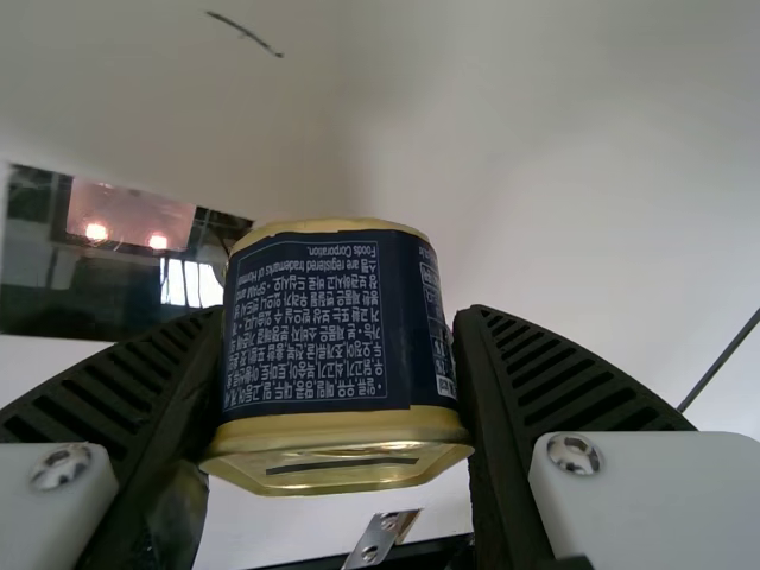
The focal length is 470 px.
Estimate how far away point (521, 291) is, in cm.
23.3
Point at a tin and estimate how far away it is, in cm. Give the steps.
Location: (327, 327)
Opposite edges: (222, 363), (450, 348)
Size in the image = sqrt((450 - 222)^2 + (363 - 348)^2) = 228 px
Real size ≈ 5.0 cm
Depth = focal length * real size / size in the image = 470 * 5.0 / 228 = 10.3 cm
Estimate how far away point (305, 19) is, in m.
0.133
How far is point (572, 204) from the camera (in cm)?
21.3
